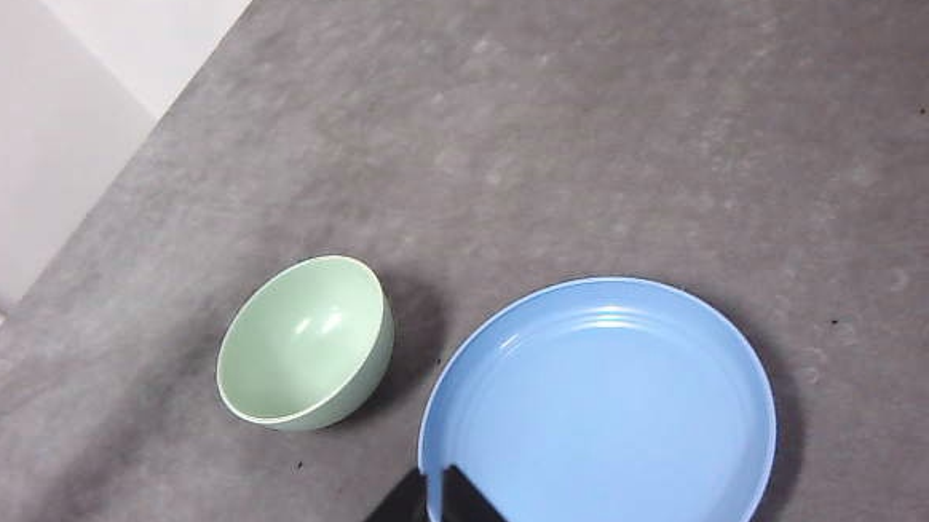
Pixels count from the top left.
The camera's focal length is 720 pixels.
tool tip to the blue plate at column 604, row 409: 31.8 centimetres
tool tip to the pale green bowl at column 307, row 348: 43.5 centimetres
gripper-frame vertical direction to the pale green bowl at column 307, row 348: down
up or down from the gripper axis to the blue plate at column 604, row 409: down
